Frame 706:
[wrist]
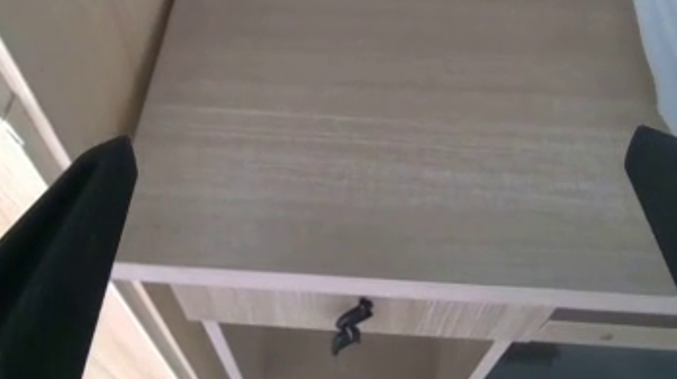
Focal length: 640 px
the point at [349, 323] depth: 17.9 inches
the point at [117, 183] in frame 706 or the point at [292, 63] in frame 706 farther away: the point at [292, 63] in frame 706
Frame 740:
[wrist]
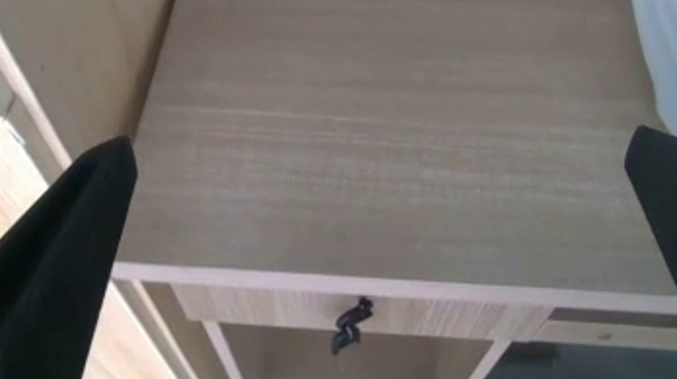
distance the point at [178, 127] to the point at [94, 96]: 2.6 inches
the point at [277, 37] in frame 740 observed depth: 20.5 inches
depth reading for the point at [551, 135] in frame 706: 18.8 inches
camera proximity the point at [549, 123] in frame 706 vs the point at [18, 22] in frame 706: the point at [18, 22] in frame 706
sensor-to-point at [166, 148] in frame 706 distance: 18.0 inches
